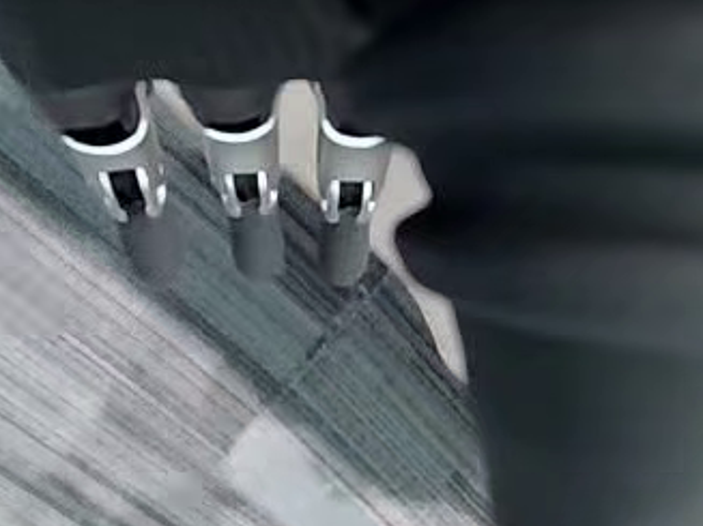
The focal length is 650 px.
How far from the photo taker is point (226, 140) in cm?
14.4

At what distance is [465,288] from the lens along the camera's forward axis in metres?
0.07

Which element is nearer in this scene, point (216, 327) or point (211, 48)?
point (211, 48)

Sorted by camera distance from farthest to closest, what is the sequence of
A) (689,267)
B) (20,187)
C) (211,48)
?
(20,187) > (211,48) > (689,267)

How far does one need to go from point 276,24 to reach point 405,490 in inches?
24.61

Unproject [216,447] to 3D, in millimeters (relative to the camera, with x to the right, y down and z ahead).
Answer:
(-125, 170, 577)

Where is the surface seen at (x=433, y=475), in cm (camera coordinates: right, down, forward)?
(8.1, 21.4, 64.6)

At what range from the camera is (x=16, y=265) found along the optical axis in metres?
0.51

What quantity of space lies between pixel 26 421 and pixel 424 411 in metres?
0.36

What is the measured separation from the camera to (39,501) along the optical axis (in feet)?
1.76

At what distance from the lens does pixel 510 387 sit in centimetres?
7.0

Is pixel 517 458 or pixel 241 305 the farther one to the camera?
pixel 241 305

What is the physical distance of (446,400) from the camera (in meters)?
0.64

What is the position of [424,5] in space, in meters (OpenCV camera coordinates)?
(0.006, -0.022, 0.061)

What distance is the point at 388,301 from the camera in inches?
23.53

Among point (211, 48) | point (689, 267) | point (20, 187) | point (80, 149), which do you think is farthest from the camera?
point (20, 187)

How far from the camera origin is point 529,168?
0.06 m

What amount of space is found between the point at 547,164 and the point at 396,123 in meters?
0.02

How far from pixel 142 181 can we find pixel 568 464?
0.11m

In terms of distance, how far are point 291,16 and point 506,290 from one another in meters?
0.04

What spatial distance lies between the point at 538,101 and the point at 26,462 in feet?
1.92

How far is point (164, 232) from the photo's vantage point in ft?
0.49
